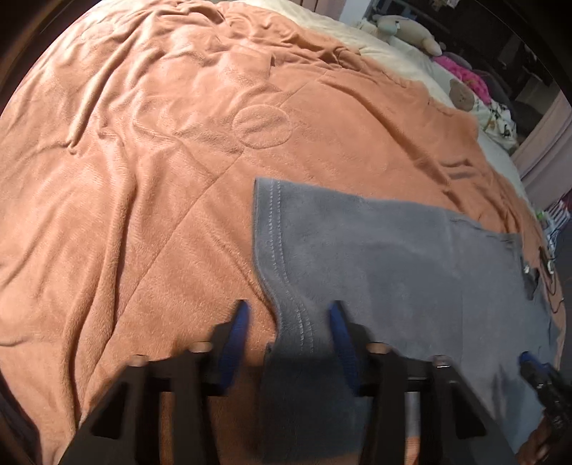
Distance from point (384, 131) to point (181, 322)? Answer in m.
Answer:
0.277
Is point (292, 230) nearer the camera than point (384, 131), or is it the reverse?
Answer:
point (292, 230)
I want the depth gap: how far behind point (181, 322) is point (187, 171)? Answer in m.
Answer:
0.043
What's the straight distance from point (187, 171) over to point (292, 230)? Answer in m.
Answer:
0.090
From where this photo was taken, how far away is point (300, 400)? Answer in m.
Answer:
0.097
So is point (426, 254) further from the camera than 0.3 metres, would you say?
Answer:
no
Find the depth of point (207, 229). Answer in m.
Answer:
0.130
